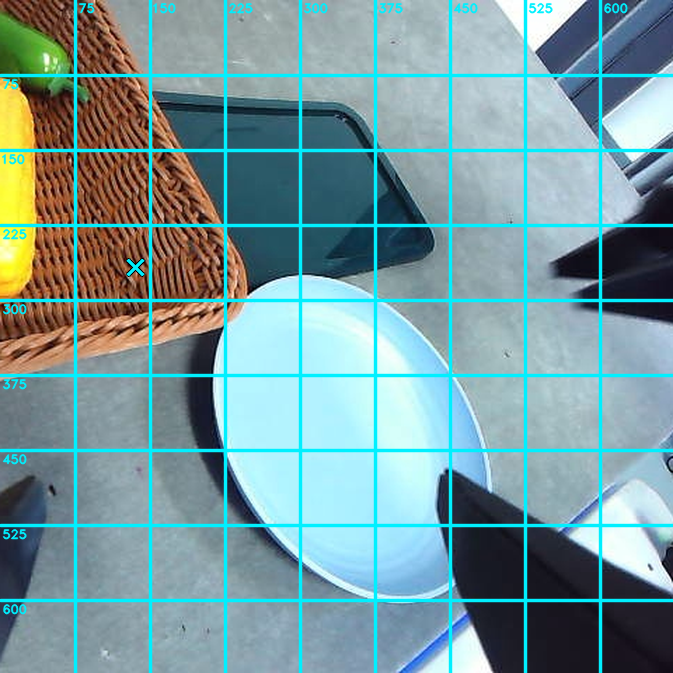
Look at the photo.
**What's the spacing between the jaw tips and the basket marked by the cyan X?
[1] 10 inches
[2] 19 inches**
1

